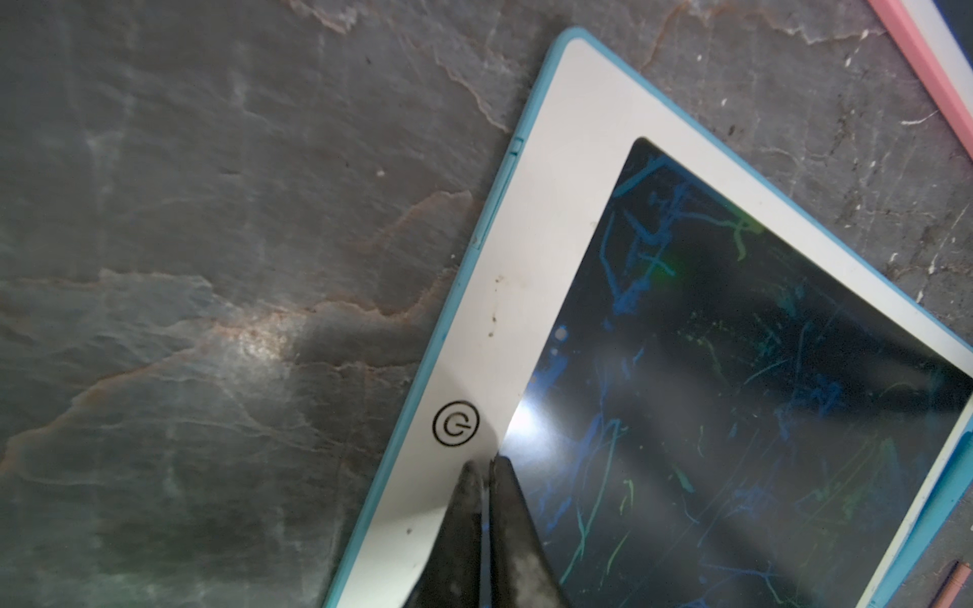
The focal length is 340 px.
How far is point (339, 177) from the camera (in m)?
0.07
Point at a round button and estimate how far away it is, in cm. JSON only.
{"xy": [457, 419], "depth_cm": 9.0}
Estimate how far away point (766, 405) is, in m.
0.12
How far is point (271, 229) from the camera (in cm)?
7.4
